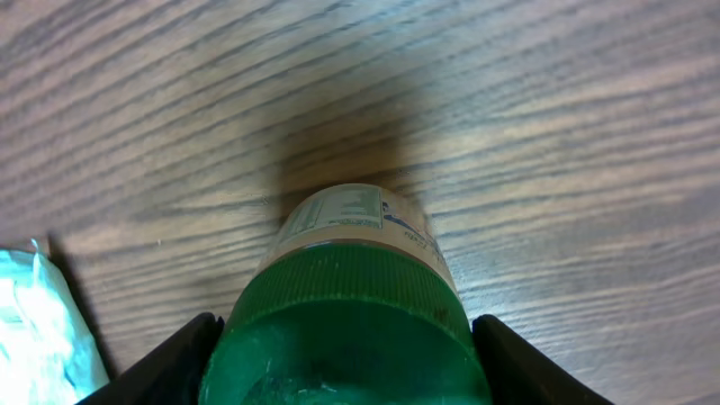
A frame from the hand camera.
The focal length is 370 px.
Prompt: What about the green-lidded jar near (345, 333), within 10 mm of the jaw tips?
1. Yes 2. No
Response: 2

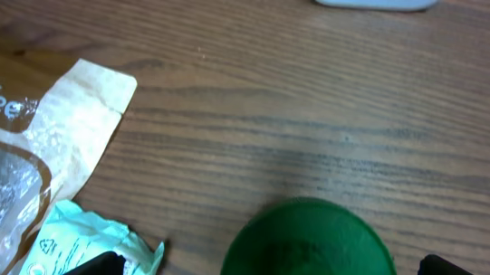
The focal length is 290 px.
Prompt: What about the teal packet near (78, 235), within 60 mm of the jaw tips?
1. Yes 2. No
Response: 2

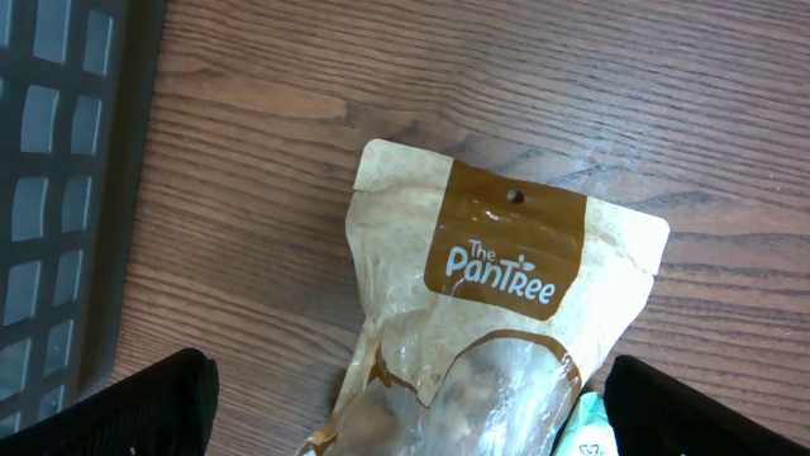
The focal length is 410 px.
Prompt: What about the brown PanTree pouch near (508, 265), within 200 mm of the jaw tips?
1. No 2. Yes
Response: 2

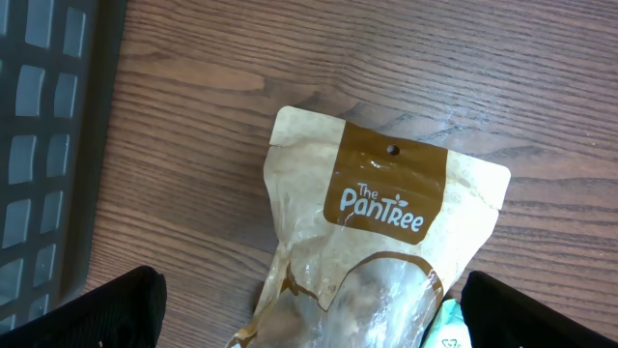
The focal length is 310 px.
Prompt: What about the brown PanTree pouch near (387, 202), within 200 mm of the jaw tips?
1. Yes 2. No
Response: 1

